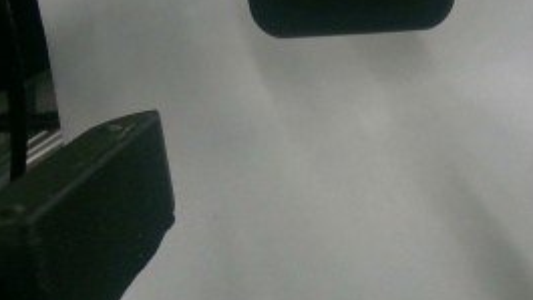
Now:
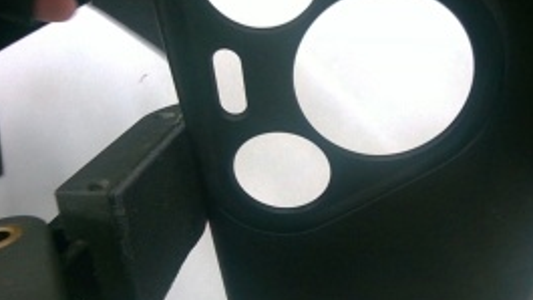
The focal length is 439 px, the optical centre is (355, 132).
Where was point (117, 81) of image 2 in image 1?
out of view
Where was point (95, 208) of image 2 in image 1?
on the gripper
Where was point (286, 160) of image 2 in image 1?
hidden
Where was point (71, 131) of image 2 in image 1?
out of view
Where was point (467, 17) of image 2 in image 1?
out of view
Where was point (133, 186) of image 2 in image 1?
on the gripper
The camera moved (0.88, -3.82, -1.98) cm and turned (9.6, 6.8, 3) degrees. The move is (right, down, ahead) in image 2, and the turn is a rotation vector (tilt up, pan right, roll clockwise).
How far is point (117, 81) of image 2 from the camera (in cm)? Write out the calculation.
Same point in image 1: out of view, so can't triangulate
Depth by eye ≈ 34.0 cm
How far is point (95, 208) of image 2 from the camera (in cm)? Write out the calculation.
Same point in image 1: it moves with the camera, so can't triangulate
Depth by eye ≈ 5.6 cm
